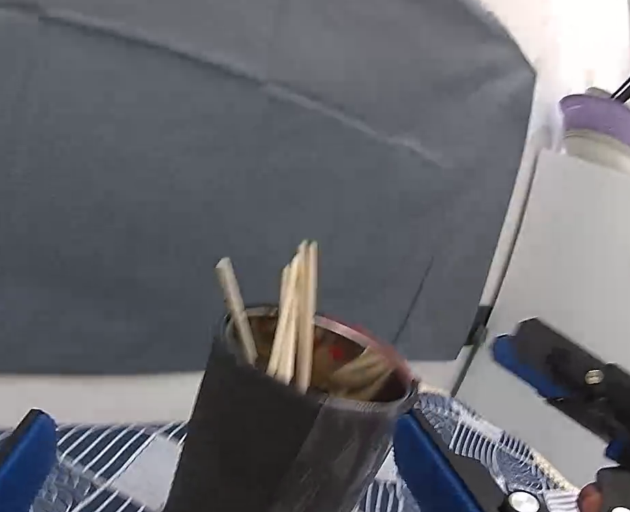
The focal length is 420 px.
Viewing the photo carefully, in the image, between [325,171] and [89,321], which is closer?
[89,321]

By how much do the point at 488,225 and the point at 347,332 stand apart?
583 millimetres

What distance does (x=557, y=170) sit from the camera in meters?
0.772

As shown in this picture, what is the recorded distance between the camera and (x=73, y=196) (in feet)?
0.957

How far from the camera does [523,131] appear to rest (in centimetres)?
74.6

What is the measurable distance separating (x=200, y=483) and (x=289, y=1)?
0.405 metres

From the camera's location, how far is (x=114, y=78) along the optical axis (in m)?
0.283

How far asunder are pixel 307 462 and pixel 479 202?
628mm

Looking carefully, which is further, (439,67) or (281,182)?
(439,67)

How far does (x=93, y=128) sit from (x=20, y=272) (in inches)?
5.21

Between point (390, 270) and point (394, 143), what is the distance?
0.175 m

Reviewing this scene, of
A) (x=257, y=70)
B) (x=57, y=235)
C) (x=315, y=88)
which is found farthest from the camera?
(x=315, y=88)

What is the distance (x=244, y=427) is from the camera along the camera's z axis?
166 millimetres

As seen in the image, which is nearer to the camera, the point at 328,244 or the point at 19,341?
the point at 19,341

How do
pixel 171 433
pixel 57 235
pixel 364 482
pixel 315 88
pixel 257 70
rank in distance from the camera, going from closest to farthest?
pixel 364 482 → pixel 57 235 → pixel 171 433 → pixel 257 70 → pixel 315 88

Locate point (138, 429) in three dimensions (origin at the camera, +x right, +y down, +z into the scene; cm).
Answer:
(-14.5, 14.7, 31.0)

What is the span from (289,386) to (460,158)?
0.551 metres

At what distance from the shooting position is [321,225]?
1.542ft

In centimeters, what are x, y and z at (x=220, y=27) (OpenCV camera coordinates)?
(-7.2, -20.2, 32.5)

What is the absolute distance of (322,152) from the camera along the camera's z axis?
43.8 centimetres

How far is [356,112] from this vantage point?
1.483 feet

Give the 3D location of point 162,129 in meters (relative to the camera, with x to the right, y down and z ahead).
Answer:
(-0.122, -0.108, 0.323)

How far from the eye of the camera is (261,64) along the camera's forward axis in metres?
0.361
